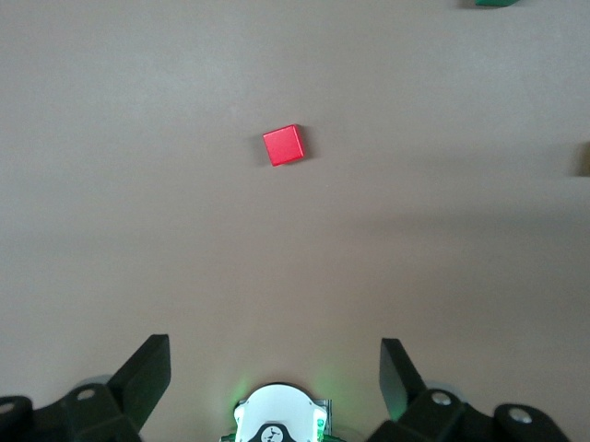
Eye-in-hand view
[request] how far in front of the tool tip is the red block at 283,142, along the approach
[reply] roughly 37.6 centimeters
